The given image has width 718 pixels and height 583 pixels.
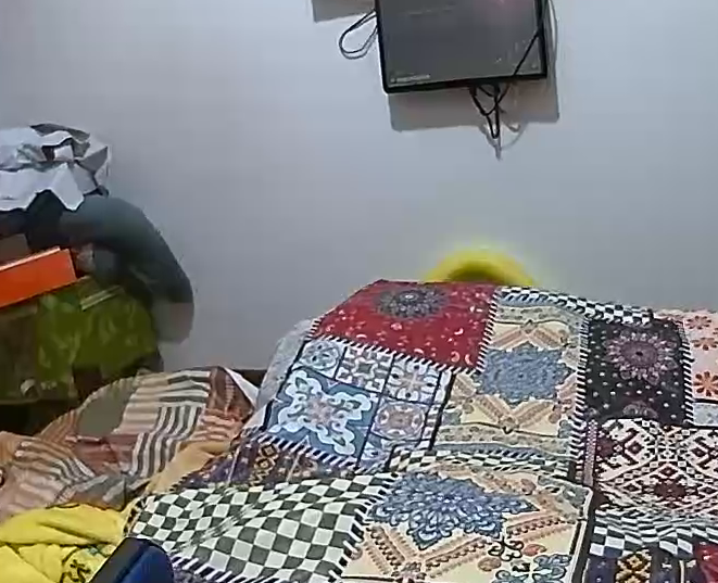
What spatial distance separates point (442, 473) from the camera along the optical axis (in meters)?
0.591

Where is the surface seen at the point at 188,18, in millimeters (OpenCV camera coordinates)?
(-497, -773, 1756)

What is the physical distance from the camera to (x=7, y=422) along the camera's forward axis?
1.822 meters

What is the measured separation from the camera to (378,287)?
1061 millimetres

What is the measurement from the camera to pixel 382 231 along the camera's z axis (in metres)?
1.747

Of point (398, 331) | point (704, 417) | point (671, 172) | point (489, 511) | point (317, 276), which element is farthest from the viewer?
point (317, 276)

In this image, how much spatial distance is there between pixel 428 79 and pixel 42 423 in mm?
1400

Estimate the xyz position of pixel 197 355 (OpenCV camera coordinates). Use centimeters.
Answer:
(-51.2, 19.3, 206.9)

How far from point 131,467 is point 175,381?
0.249 m

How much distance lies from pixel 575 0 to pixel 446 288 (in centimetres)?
85.5

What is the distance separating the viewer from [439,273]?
1726 mm

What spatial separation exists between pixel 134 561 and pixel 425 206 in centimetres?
162.3

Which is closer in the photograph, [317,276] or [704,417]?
[704,417]

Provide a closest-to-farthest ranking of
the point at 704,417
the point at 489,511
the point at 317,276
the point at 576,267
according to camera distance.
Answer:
the point at 489,511, the point at 704,417, the point at 576,267, the point at 317,276

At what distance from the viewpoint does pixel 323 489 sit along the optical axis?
22.16 inches

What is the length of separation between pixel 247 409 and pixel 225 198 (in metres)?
0.815

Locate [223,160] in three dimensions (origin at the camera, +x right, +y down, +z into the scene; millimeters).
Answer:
(-384, -370, 1840)

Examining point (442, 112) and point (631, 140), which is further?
point (442, 112)

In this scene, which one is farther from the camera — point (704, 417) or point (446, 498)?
point (704, 417)

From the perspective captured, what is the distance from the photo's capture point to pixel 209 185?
1878 millimetres

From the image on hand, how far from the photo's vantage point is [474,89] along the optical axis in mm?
1556

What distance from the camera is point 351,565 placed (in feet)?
1.554

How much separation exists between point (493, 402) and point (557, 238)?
2.876 ft
